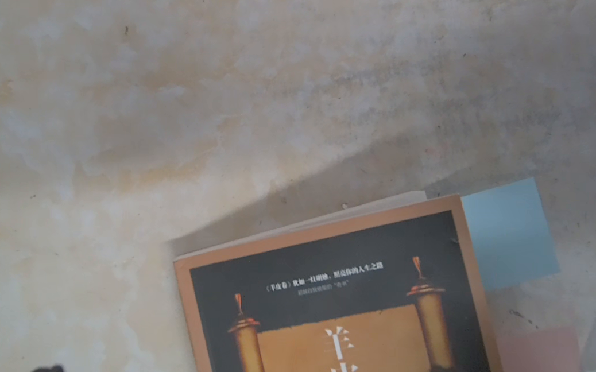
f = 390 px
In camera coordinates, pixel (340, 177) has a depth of 23 centimetres.
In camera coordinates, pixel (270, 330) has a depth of 19 centimetres.
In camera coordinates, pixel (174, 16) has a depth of 21 centimetres.
